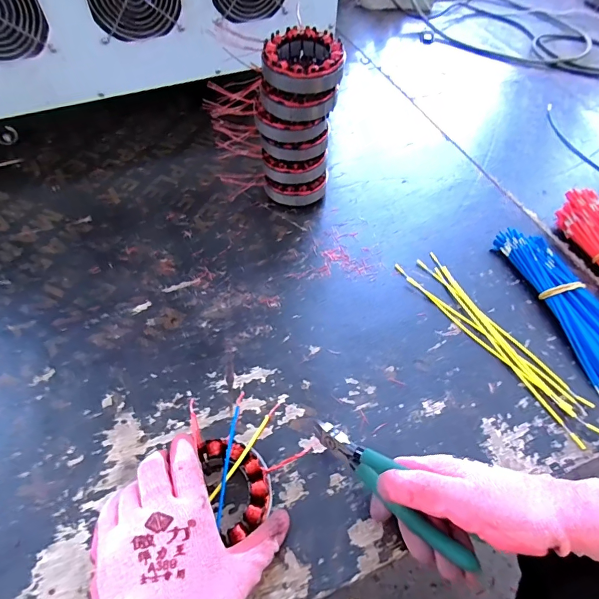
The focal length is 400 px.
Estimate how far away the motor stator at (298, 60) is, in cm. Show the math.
Opposite edges: (261, 60), (344, 60)
Real size: about 8.9 cm
Apparent size = 344 - 261 = 83 px
Depth = focal length * real size / apparent size = 400 * 8.9 / 83 = 42.9 cm
